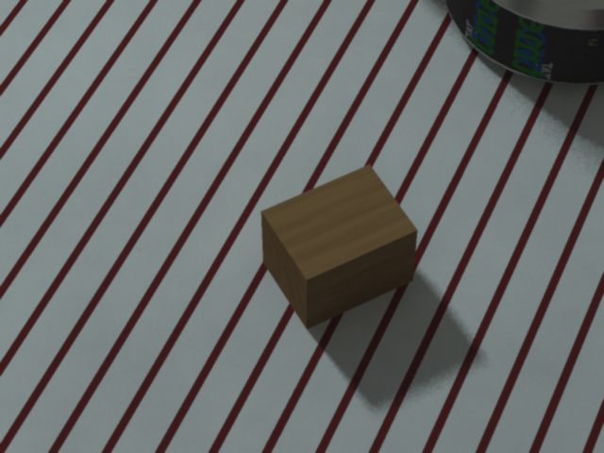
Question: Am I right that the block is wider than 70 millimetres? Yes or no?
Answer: no

